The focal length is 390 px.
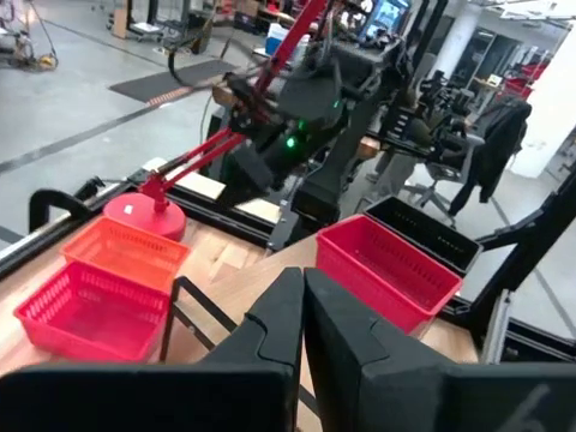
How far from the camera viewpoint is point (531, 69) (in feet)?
13.651

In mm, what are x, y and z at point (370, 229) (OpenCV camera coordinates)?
(112, 19, 541)

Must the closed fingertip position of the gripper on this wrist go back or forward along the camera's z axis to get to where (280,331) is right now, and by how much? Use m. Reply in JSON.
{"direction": "back", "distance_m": 0.042}

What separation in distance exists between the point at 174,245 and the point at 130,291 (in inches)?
4.62

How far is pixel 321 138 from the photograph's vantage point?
505 mm

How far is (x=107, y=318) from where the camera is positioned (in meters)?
0.516

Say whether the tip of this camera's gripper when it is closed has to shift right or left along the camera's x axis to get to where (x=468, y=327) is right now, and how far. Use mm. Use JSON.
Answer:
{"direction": "right", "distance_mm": 340}

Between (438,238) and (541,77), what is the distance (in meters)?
4.604

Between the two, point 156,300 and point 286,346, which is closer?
point 286,346

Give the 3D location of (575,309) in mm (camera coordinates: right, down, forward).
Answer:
(1988, 645, 2741)

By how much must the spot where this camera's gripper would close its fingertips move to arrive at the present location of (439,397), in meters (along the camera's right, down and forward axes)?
(0.010, -0.002, -0.071)

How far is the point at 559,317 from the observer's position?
258.9 centimetres

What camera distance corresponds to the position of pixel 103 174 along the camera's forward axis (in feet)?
7.988

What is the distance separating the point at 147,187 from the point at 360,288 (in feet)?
1.456

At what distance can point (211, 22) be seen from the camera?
18.520ft

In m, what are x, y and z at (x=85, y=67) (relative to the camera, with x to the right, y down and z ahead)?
(-2.138, -1.566, 4.002)

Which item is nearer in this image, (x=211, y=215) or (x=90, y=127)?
(x=211, y=215)

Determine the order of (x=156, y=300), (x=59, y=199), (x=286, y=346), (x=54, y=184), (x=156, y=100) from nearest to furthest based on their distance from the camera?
(x=286, y=346)
(x=156, y=300)
(x=59, y=199)
(x=54, y=184)
(x=156, y=100)

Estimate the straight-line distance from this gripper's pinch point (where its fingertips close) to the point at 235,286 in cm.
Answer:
33.3

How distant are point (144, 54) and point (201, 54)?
90.0 centimetres

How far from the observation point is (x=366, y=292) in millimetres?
433

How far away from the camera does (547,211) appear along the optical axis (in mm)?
633

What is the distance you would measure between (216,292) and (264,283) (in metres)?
0.063

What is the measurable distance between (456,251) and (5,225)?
6.589 ft

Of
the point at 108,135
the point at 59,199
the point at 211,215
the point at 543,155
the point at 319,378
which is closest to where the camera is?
the point at 319,378

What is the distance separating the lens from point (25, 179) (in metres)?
2.144

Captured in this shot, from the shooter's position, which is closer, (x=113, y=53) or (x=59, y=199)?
(x=59, y=199)
